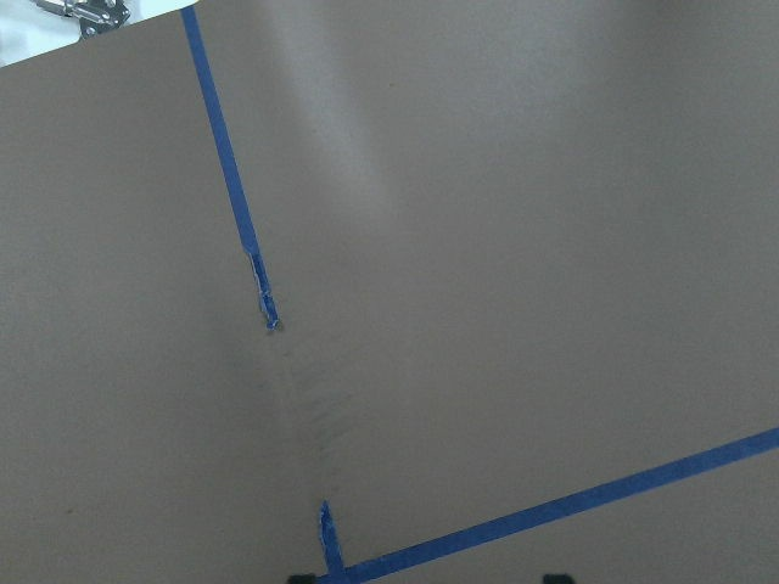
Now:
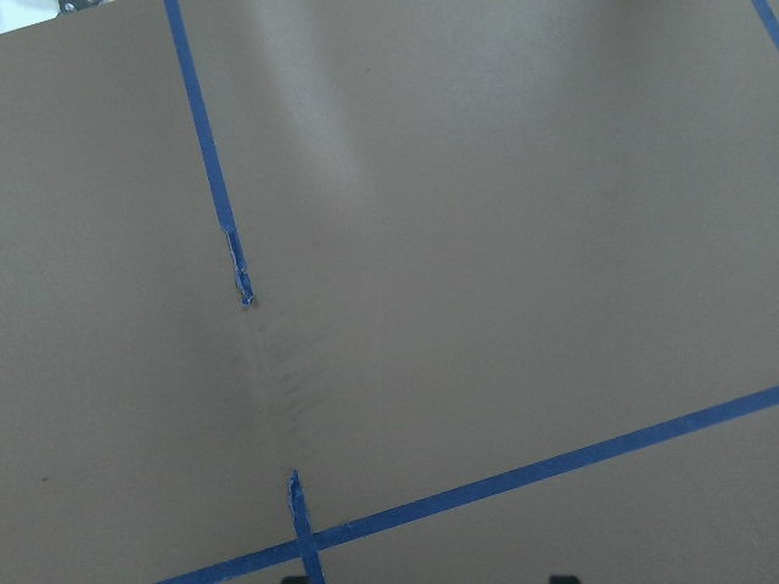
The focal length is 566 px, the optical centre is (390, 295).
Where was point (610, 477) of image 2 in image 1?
[660, 506]
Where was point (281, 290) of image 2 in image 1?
[307, 312]
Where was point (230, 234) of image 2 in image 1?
[254, 255]
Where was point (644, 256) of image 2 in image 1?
[687, 270]
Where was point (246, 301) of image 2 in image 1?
[271, 325]
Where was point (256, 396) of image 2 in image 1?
[283, 423]
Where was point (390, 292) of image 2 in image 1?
[420, 313]
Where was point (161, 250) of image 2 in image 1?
[184, 273]
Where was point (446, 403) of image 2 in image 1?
[481, 429]
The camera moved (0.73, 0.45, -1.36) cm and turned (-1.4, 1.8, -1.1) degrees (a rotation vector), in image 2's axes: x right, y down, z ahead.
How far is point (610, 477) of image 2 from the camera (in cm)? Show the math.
In image 1: (660, 506)
Lens distortion: small
Corrected for the turn = (660, 506) rotated by (1.4, -1.8, 1.1) degrees = (632, 492)
Disparity in x = 632 - 610 = 22 px
Pixels from centre = 632 - 390 = 242 px
Depth = (focal length × move right - pixels from centre × move ahead) / disparity = (566 × 0.73 - 242 × (-1.36)) / 22 = (413.18 - (-329.12)) / 22 = 742.3 / 22 = 33.7 cm
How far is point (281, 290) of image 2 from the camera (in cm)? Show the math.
In image 1: (307, 312)
Lens distortion: small
Corrected for the turn = (307, 312) rotated by (1.4, -1.8, 1.1) degrees = (289, 296)
Disparity in x = 289 - 281 = 8 px, too small to triangulate
Estimated depth ≈ 36.4 cm
